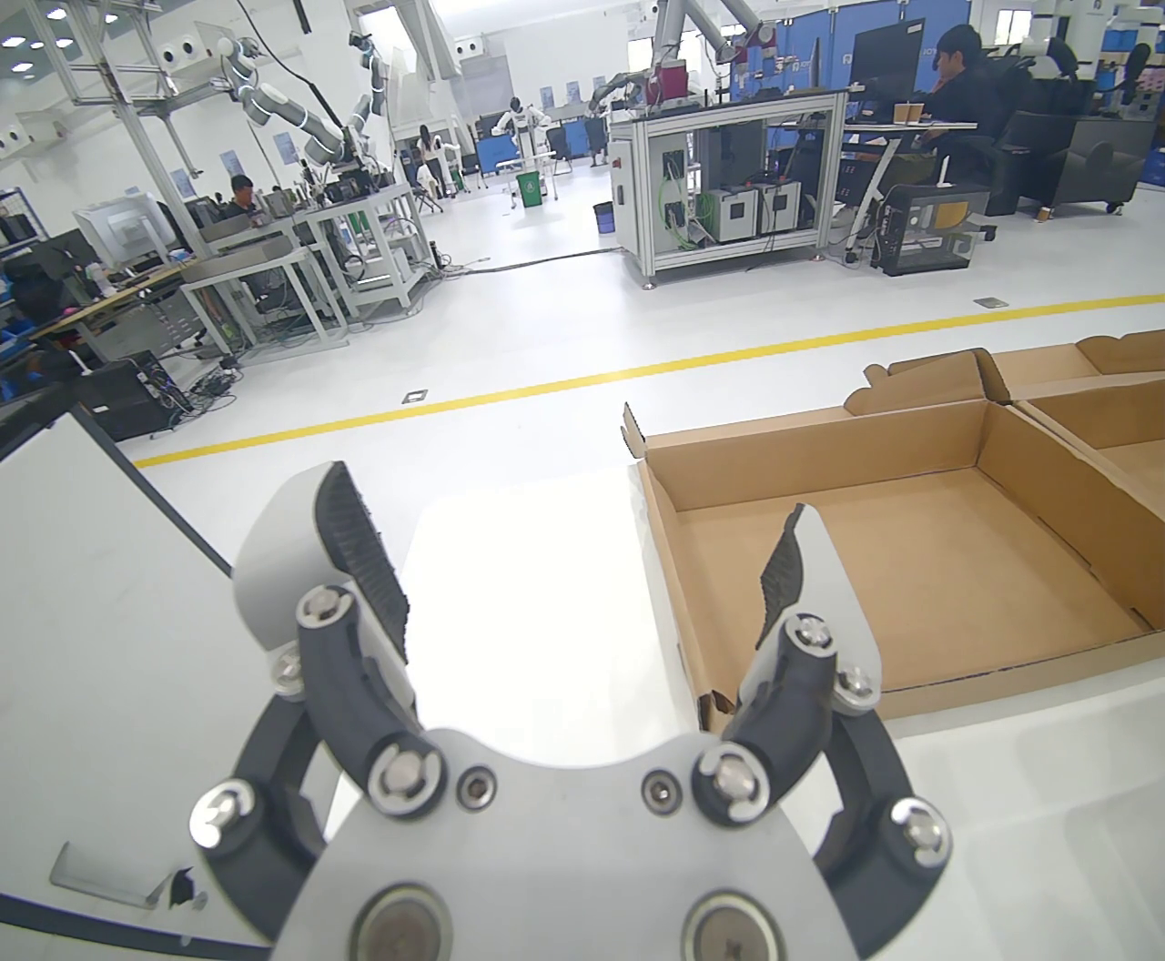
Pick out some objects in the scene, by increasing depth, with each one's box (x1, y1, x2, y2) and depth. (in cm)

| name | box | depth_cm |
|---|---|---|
| open cardboard box | [623, 389, 1165, 730] | 31.7 |
| black computer monitor | [850, 18, 925, 104] | 212.0 |
| white metal workbench | [610, 90, 848, 287] | 233.7 |
| black computer tower | [873, 185, 988, 276] | 236.3 |
| black computer tower | [71, 351, 189, 440] | 242.4 |
| blue partition panel | [780, 10, 830, 89] | 247.9 |
| white metal workbench | [181, 247, 349, 366] | 336.1 |
| black computer monitor | [186, 197, 222, 228] | 341.7 |
| white metal workbench | [295, 183, 431, 319] | 374.7 |
| blue bin | [593, 201, 615, 235] | 425.0 |
| green trash bin | [516, 171, 542, 208] | 577.3 |
| blue partition panel | [477, 136, 519, 174] | 582.9 |

